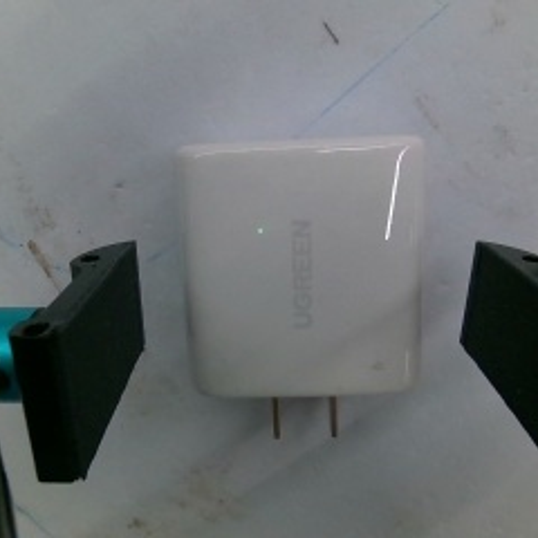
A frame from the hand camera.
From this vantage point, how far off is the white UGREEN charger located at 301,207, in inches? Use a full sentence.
The white UGREEN charger located at 301,207 lies at roughly 3.4 in from the camera.
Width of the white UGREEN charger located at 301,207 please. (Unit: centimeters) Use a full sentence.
The width of the white UGREEN charger located at 301,207 is 4.3 cm.
